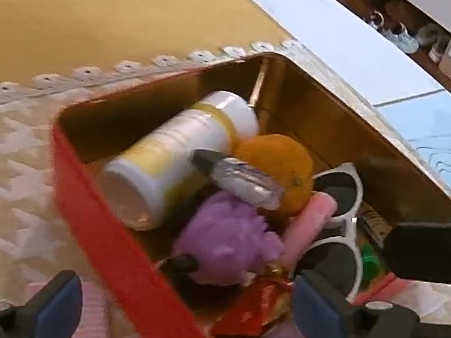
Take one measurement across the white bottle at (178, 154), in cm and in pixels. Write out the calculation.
True size ≈ 4.2 cm
Edge pixels: (159, 128), (200, 185)
Apparent size = √((200 − 159)² + (185 − 128)²) = 70 px
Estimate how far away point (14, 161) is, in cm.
33.4
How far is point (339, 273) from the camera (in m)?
0.275
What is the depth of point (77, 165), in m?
0.254
